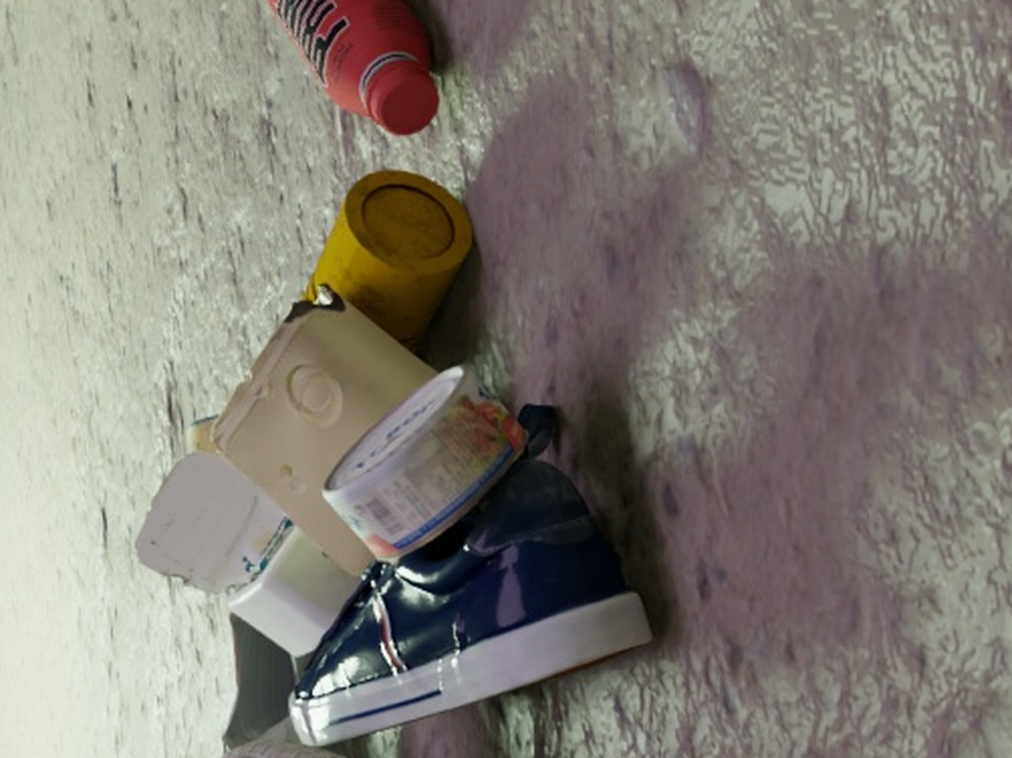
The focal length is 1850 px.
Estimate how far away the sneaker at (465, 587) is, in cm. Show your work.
Opposite edges: (292, 724), (641, 596)
Real size across the view ≈ 18.1 cm
Apparent size = √((641 - 292)² + (724 - 596)²) = 372 px
Distance from the camera = focal length × real size / apparent size = 1850 × 18.1 / 372 = 90.0 cm
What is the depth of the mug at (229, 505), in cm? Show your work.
Opposite edges: (215, 417), (215, 594)
Real size across the view ≈ 11.7 cm
Apparent size = 594 - 417 = 177 px
Distance from the camera = focal length × real size / apparent size = 1850 × 11.7 / 177 = 122.3 cm
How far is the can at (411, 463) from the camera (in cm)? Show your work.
Opposite edges: (351, 531), (497, 401)
Real size across the view ≈ 8.5 cm
Apparent size = √((497 - 351)² + (531 - 401)²) = 195 px
Distance from the camera = focal length × real size / apparent size = 1850 × 8.5 / 195 = 80.6 cm
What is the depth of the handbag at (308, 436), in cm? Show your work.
Opposite edges: (402, 344), (284, 515)
Real size across the view ≈ 10.7 cm
Apparent size = √((402 - 284)² + (515 - 344)²) = 208 px
Distance from the camera = focal length × real size / apparent size = 1850 × 10.7 / 208 = 95.2 cm
